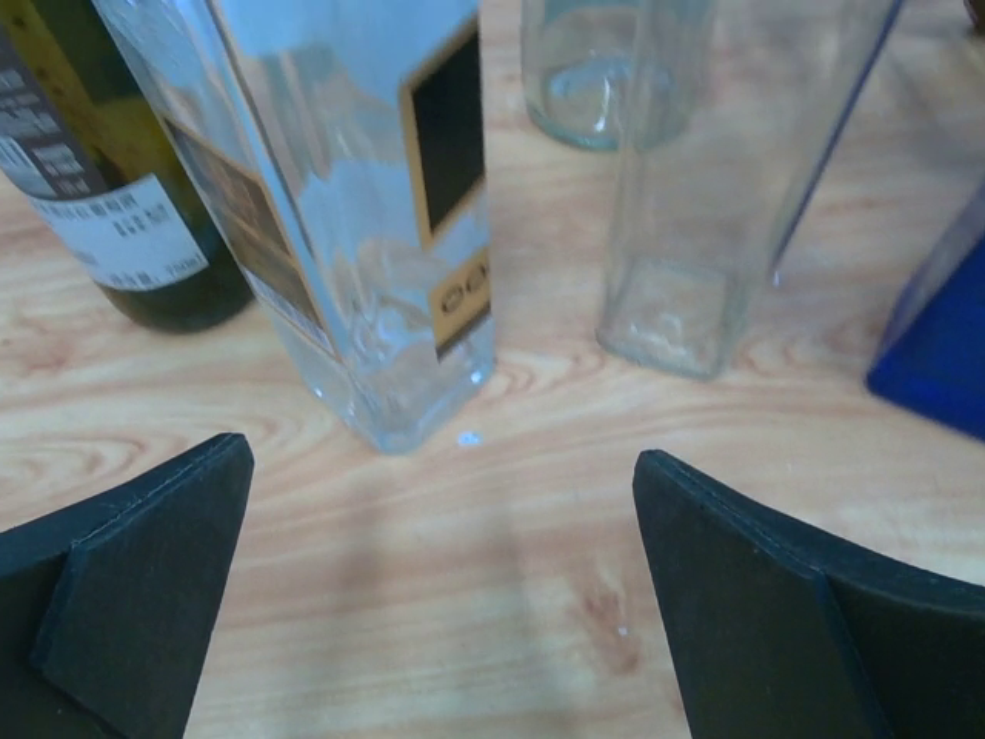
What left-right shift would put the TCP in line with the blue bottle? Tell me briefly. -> 17 cm to the right.
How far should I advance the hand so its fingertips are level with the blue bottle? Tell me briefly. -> Around 6 cm to go.
